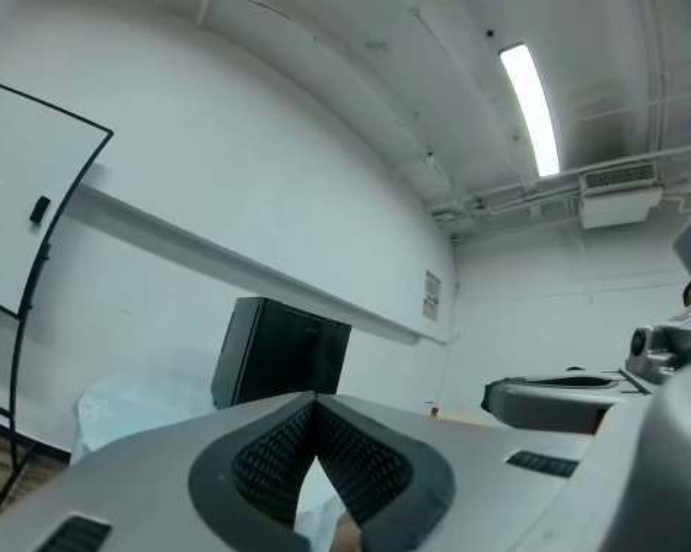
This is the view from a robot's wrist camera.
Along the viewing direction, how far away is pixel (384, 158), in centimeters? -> 219.8 centimeters
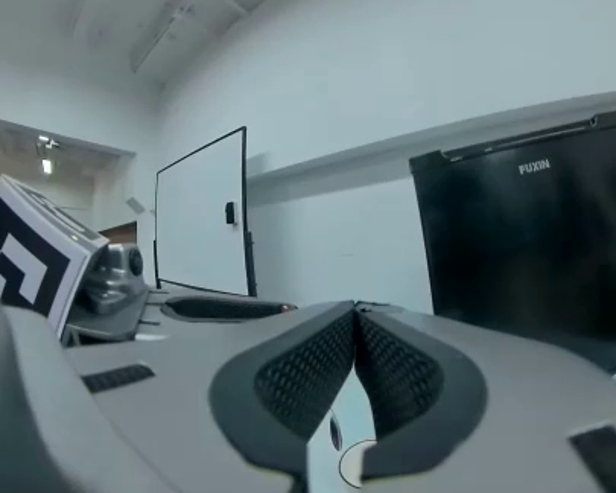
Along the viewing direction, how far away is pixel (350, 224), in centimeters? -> 115.2 centimeters
